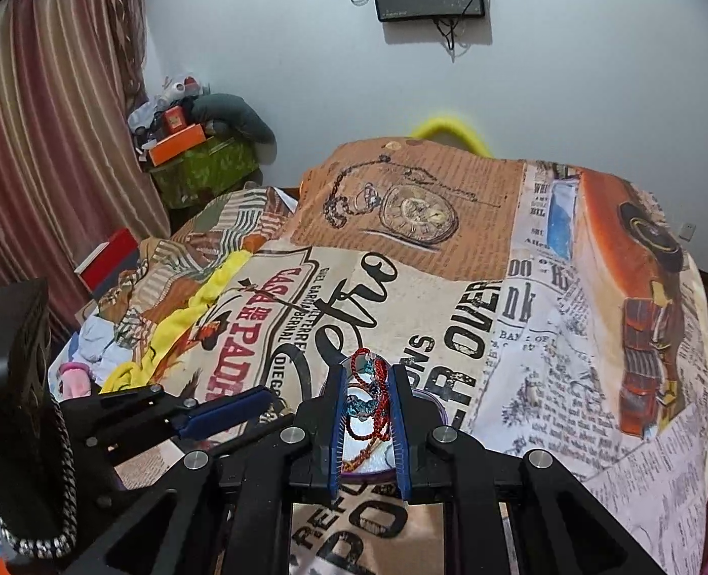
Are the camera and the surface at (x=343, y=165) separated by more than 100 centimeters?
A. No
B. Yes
A
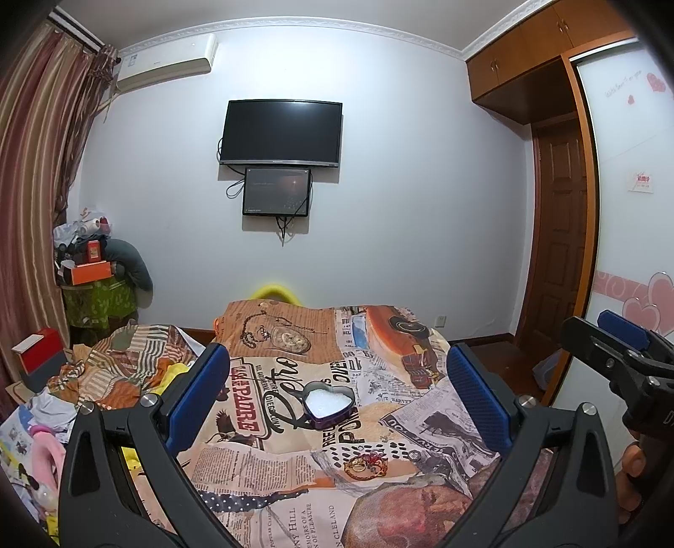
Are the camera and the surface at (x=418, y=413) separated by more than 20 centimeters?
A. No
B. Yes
B
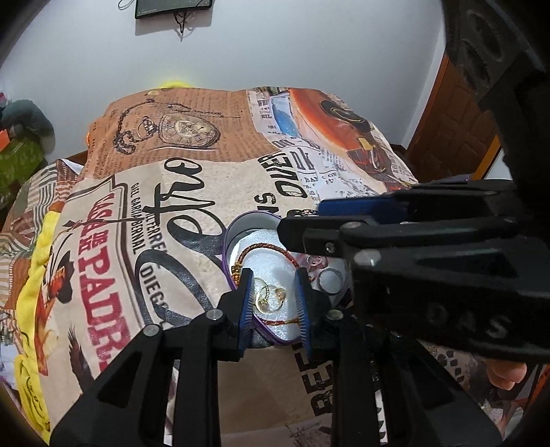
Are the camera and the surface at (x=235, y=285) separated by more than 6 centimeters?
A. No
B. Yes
B
